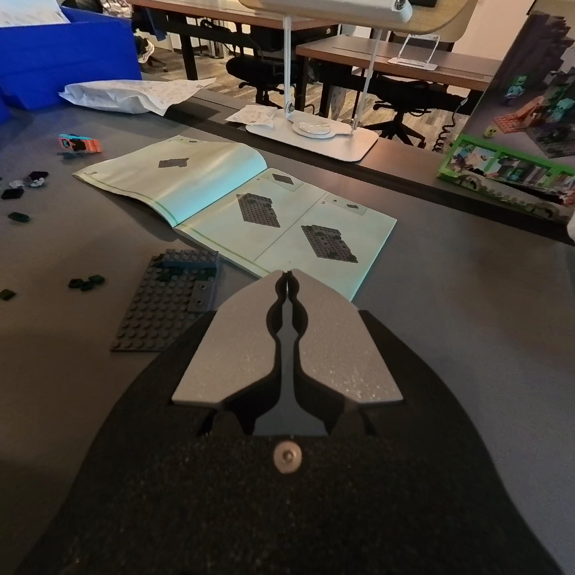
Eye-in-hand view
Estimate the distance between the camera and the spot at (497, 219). Maybe 325 millimetres.
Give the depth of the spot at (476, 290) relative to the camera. It's roughly 240 millimetres from the lens.
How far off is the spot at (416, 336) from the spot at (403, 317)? Looks like 19 millimetres.
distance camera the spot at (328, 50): That's 1301 millimetres.
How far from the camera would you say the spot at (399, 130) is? It's about 2013 millimetres away.
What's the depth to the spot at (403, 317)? About 213 millimetres from the camera.
